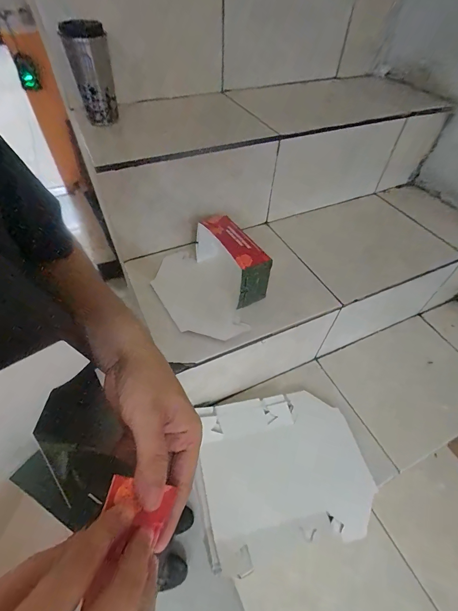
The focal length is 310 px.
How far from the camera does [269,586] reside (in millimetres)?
733

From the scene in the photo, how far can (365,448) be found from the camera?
0.707 metres

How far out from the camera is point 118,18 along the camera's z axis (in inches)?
34.84

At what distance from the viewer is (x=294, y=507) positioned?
618mm

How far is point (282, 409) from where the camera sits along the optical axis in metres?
0.738

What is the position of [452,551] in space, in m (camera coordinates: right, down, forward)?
(0.558, 0.614, 0.777)

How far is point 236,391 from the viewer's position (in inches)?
30.17

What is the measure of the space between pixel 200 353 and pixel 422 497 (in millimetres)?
756

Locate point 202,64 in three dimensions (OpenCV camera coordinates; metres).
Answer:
(-0.073, -0.675, 0.880)

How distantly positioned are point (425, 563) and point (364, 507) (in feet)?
1.133

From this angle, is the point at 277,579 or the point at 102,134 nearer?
the point at 277,579

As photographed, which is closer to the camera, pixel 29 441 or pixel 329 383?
pixel 29 441

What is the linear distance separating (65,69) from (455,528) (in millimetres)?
1628

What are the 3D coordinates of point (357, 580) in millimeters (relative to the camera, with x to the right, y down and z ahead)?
(301, 646, 731)

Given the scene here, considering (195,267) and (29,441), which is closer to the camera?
(29,441)

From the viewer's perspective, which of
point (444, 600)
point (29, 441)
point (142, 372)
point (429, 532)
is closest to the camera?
point (142, 372)

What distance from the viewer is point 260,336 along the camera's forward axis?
2.029 feet

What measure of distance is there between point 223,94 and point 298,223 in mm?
400

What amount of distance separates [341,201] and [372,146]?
0.169 m

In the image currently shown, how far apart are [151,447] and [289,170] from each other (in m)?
0.807

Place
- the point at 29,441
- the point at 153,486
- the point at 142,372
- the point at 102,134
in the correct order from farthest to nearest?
the point at 102,134 > the point at 29,441 > the point at 142,372 > the point at 153,486

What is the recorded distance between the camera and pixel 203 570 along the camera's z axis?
1045 mm

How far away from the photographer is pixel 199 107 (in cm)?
87.7
